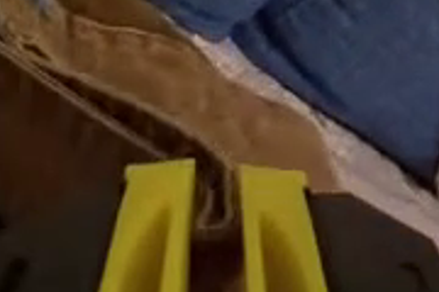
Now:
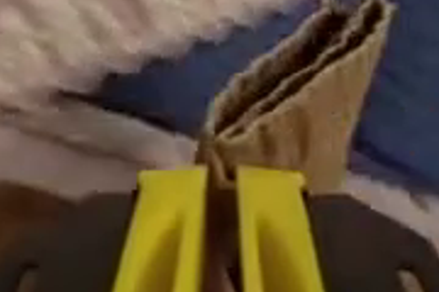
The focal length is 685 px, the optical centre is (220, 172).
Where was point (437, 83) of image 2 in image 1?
[371, 10]
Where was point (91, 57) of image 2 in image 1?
out of view
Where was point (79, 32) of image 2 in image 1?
out of view
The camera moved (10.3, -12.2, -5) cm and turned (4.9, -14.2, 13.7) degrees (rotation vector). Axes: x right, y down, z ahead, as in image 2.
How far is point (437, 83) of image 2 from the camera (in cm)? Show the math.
Match in image 1: (371, 10)
Lens distortion: too large to triangulate
Estimated depth ~ 113.5 cm
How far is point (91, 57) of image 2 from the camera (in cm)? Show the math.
Match in image 1: out of view, so can't triangulate
Estimated depth ~ 84.1 cm
